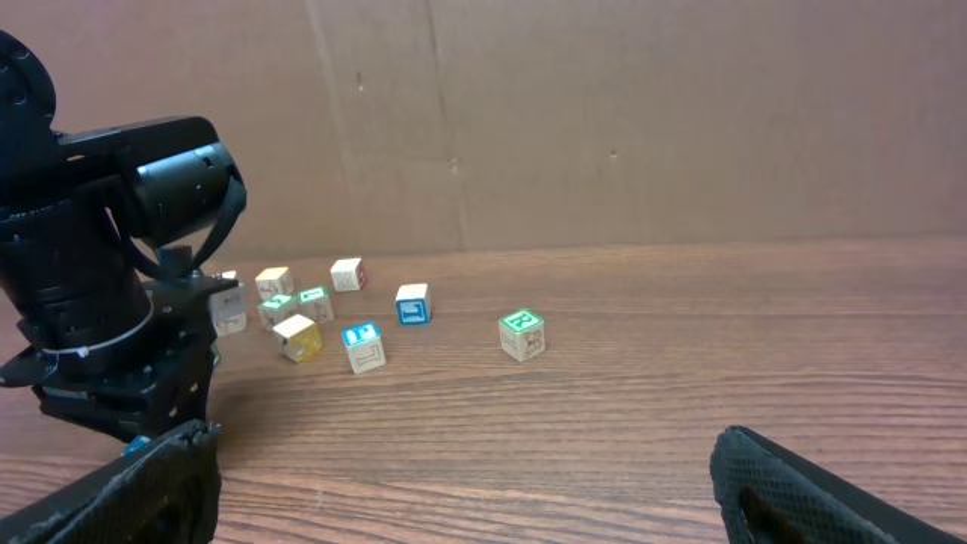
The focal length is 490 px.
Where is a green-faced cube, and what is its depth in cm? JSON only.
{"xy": [522, 325], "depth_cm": 41.6}
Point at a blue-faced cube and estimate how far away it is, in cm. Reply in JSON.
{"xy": [414, 307], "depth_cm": 49.0}
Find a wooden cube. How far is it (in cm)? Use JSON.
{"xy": [296, 331], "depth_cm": 45.5}
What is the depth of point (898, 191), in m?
0.53
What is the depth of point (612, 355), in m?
0.42
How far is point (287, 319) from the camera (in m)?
0.47
